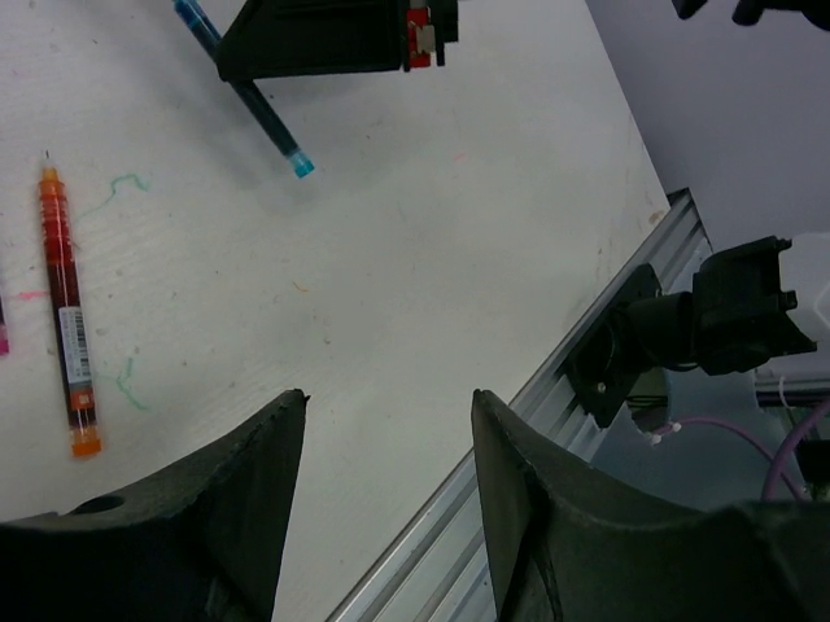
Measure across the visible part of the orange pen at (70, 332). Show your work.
Real size ≈ 12.5 cm
Endpoints: (46, 155), (88, 456)
Size in pixels = sqrt((88 - 46)^2 + (456 - 155)^2) = 304 px
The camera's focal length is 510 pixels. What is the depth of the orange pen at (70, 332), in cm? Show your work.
Depth = focal length * real size / size in pixels = 510 * 12.5 / 304 = 21.0 cm
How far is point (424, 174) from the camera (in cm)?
35.2
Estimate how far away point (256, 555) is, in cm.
9.9
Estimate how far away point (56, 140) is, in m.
0.211
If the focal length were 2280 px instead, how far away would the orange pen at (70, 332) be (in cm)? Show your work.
Depth = focal length * real size / size in pixels = 2280 * 12.5 / 304 = 93.8 cm
